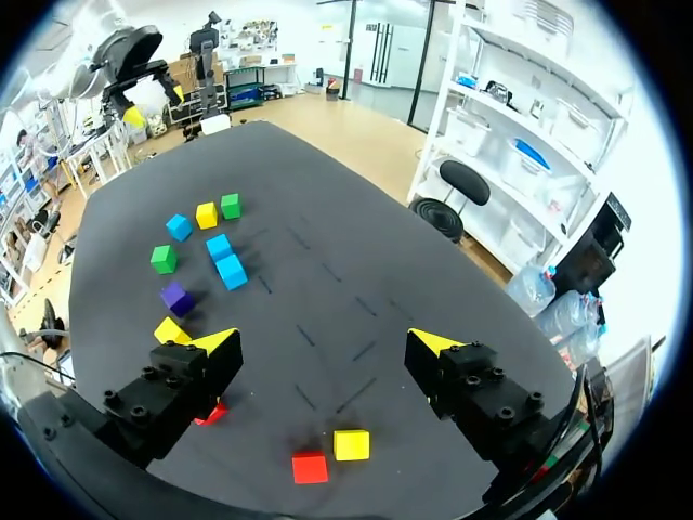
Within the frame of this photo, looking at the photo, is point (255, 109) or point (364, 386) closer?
point (364, 386)

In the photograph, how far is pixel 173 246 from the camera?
12.40 inches

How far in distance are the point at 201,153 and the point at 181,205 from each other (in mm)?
240

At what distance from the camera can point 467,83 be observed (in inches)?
34.17

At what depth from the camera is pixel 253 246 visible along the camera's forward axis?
0.332 meters

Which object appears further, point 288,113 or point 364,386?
point 288,113

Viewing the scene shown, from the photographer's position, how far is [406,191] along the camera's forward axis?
178.8 cm

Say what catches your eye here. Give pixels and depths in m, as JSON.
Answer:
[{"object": "yellow cube", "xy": [350, 444], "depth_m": 0.154}]

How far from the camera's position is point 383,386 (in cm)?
22.1

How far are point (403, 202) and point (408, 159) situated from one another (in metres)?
0.800

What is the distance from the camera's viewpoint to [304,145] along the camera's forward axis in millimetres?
562

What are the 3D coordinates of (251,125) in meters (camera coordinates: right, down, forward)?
(-0.271, -0.431, 0.654)

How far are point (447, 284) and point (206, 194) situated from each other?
47.1 cm

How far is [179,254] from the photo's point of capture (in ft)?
1.008

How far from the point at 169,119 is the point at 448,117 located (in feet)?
12.283

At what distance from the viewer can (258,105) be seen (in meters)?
3.149

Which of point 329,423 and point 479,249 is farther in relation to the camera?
point 479,249

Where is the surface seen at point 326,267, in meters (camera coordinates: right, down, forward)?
(-0.008, 0.020, 0.321)
